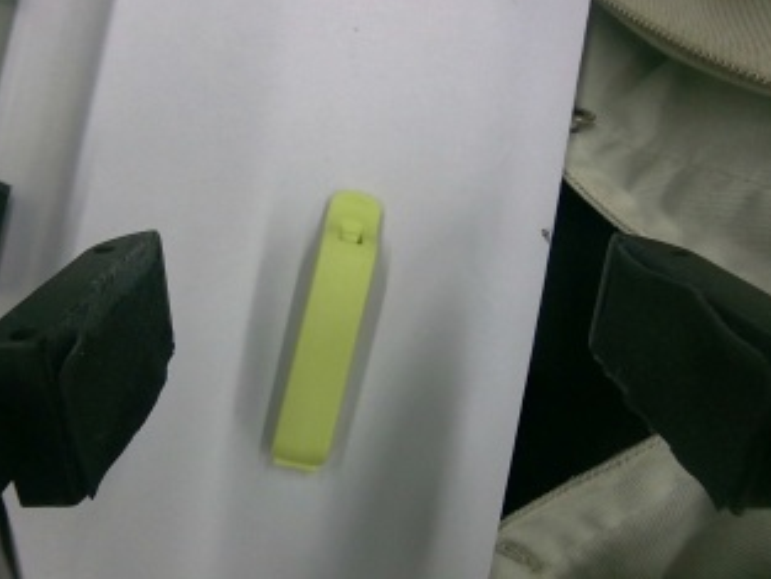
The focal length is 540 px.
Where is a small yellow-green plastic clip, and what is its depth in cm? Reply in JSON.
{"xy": [328, 346], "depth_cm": 12.6}
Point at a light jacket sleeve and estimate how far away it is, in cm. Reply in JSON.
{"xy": [708, 136], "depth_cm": 18.5}
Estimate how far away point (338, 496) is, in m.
0.133
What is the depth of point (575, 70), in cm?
14.5
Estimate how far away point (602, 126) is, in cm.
21.0
